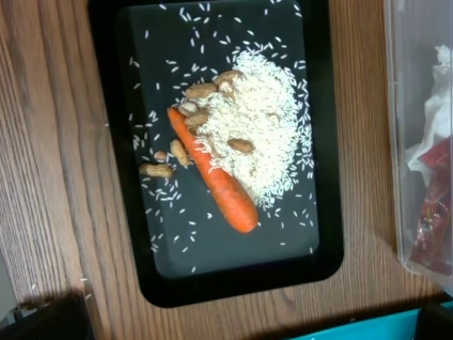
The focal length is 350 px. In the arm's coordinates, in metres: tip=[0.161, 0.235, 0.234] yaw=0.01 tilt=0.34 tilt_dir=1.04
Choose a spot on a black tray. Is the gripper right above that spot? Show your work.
Black tray: pixel (233, 263)
Where the gripper would land: (205, 188)
Gap right in the image ≈ 0.028 m
Gap up in the image ≈ -0.076 m
Image right, in the arm's axes = (cos(yaw), sin(yaw)) = (cos(0.01), sin(0.01)) = (1.000, 0.010)
Image up, in the arm's axes = (-sin(yaw), cos(yaw)) = (-0.010, 1.000)
Move = gap right · image right + gap up · image up = 0.028 · (1.000, 0.010) + (-0.076) · (-0.010, 1.000) = (0.029, -0.076) m
Target = tip + move = (0.161, 0.235) + (0.029, -0.076) = (0.190, 0.159) m
Length of the move = √(0.029² + (-0.076)²) = 0.081 m
Lined up (within 0.02 m)? 0.081 ≥ 0.02, so no
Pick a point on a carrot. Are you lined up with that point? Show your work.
Carrot: pixel (235, 204)
Where the gripper would land: (205, 188)
Gap right in the image ≈ 0.026 m
Gap up in the image ≈ -0.012 m
Image right, in the arm's axes = (cos(yaw), sin(yaw)) = (cos(0.01), sin(0.01)) = (1.000, 0.010)
Image up, in the arm's axes = (-sin(yaw), cos(yaw)) = (-0.010, 1.000)
Move = gap right · image right + gap up · image up = 0.026 · (1.000, 0.010) + (-0.012) · (-0.010, 1.000) = (0.026, -0.012) m
Target = tip + move = (0.161, 0.235) + (0.026, -0.012) = (0.187, 0.223) m
Length of the move = √(0.026² + (-0.012)²) = 0.029 m
Lined up (within 0.02 m)? 0.029 ≥ 0.02, so no
